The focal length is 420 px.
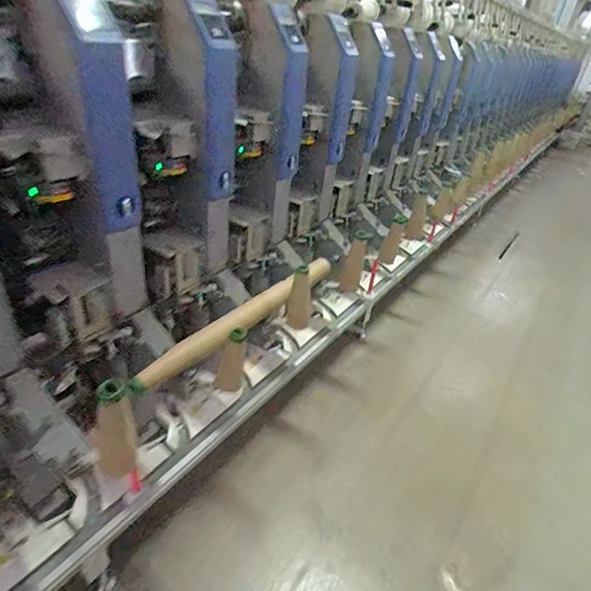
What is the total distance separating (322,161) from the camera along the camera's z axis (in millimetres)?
1564

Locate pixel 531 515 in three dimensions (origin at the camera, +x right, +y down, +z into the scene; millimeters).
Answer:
(860, 800, 1529)

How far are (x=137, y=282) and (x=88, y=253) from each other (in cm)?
15.2

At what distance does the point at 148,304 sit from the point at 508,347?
2.163 m

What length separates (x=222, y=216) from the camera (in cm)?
127.0

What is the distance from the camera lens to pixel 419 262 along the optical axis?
2.596 m

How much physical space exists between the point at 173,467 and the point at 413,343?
4.938 feet

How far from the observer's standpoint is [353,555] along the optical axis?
1.342m

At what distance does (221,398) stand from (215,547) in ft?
1.519

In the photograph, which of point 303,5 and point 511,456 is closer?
point 303,5

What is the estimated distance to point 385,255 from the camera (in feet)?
5.305

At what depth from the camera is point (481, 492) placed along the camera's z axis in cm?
157.4

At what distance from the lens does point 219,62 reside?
38.21 inches

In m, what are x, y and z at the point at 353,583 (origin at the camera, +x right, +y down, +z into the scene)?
(0.177, 0.875, 1.280)

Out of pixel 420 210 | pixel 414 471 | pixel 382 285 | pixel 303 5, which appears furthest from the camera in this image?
pixel 382 285

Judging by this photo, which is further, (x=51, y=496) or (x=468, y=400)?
(x=468, y=400)

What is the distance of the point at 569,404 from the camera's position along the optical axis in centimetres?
206.6

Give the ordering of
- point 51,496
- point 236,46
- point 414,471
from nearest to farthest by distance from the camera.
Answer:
point 236,46
point 51,496
point 414,471

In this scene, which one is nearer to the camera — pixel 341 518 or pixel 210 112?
pixel 210 112

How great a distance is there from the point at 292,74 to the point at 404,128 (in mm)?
989

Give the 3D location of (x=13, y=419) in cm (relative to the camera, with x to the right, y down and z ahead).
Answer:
(-59.2, 26.0, 89.3)

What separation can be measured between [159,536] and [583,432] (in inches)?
73.86

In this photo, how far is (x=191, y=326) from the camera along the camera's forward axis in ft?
4.384
